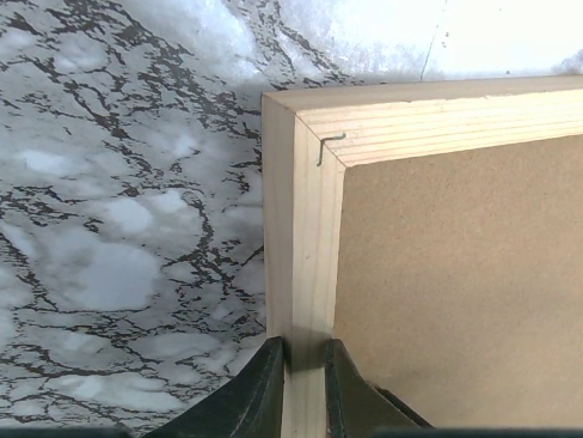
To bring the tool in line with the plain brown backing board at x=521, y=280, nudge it right.
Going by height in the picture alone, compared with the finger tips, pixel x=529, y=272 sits higher.
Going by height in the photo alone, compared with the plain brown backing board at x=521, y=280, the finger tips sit lower.
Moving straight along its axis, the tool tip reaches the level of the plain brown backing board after 2.0 in.
